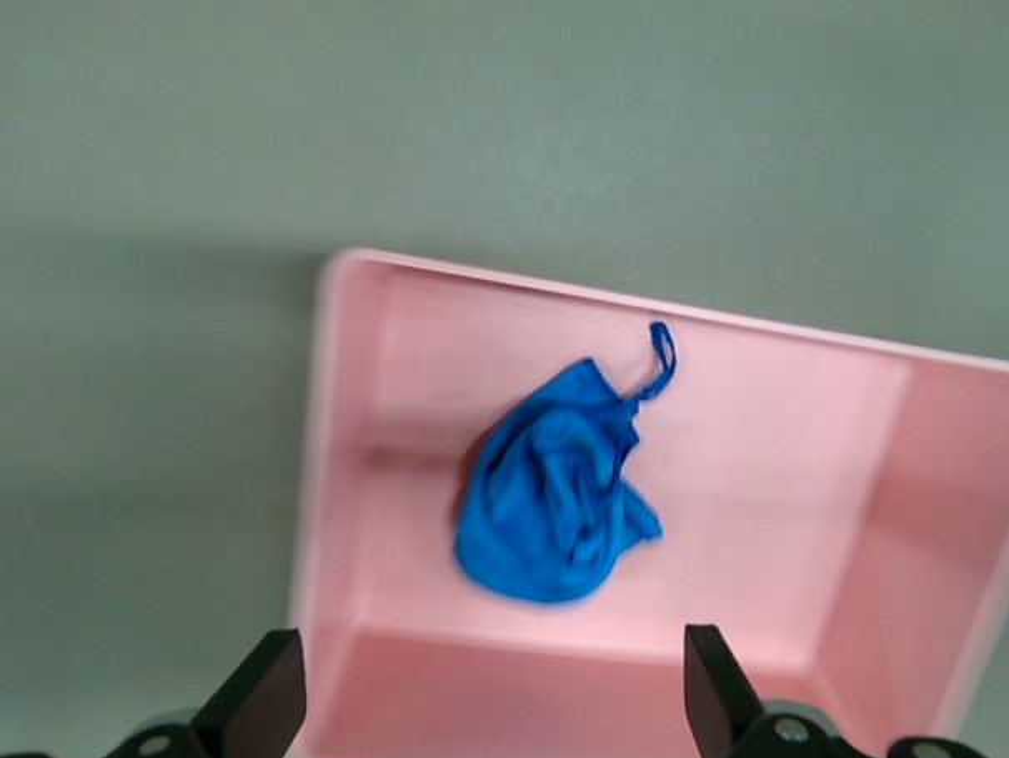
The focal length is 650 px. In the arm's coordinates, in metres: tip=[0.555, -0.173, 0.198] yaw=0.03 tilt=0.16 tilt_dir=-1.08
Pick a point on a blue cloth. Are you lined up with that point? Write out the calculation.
Blue cloth: pixel (550, 517)
Spot straight below the gripper: (486, 421)
Gap right in the picture ≈ 0.030 m
Gap up in the picture ≈ -0.039 m
Picture right, in the arm's axes = (cos(yaw), sin(yaw)) = (cos(0.03), sin(0.03)) = (1.000, 0.030)
Picture up, in the arm's axes = (-sin(yaw), cos(yaw)) = (-0.030, 1.000)
Move = gap right * picture right + gap up * picture up = 0.030 * (1.000, 0.030) + (-0.039) * (-0.030, 1.000) = (0.031, -0.038) m
New position = tip + move = (0.555, -0.173) + (0.031, -0.038) = (0.586, -0.211) m
Distance to move = sqrt(0.031^2 + (-0.038)^2) = 0.049 m
Lined up (within 0.02 m)? 0.049 >= 0.02, so no
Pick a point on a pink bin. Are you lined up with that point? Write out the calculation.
Pink bin: pixel (853, 490)
Spot straight below the gripper: (486, 421)
Gap right in the picture ≈ 0.216 m
Gap up in the picture ≈ -0.051 m
Picture right, in the arm's axes = (cos(yaw), sin(yaw)) = (cos(0.03), sin(0.03)) = (1.000, 0.030)
Picture up, in the arm's axes = (-sin(yaw), cos(yaw)) = (-0.030, 1.000)
Move = gap right * picture right + gap up * picture up = 0.216 * (1.000, 0.030) + (-0.051) * (-0.030, 1.000) = (0.218, -0.045) m
New position = tip + move = (0.555, -0.173) + (0.218, -0.045) = (0.773, -0.218) m
Distance to move = sqrt(0.218^2 + (-0.045)^2) = 0.223 m
Lined up (within 0.02 m)? 0.223 >= 0.02, so no
